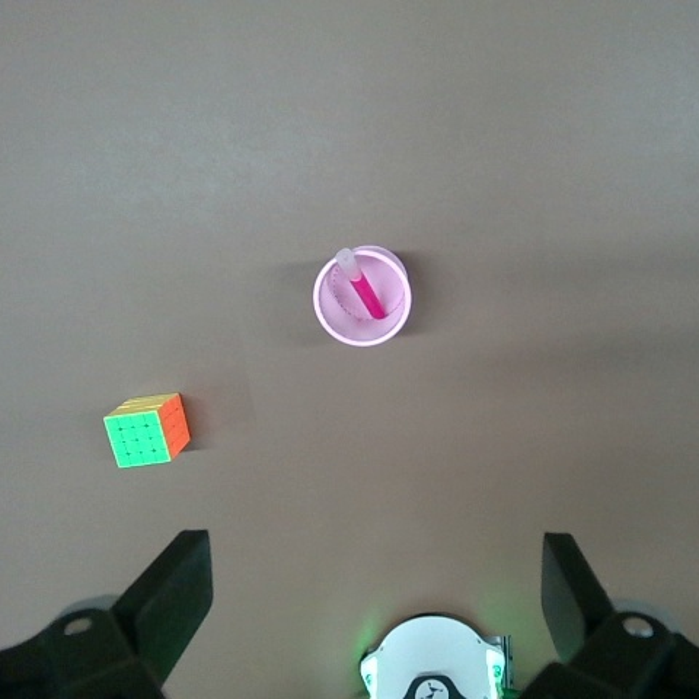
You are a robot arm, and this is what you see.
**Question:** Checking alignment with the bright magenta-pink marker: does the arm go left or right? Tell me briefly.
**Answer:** Left, as far as I can tell.

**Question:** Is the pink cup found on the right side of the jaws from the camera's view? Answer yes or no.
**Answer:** no

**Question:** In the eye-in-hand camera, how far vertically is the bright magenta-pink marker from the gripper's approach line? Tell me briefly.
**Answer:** Target offset 11 cm up.

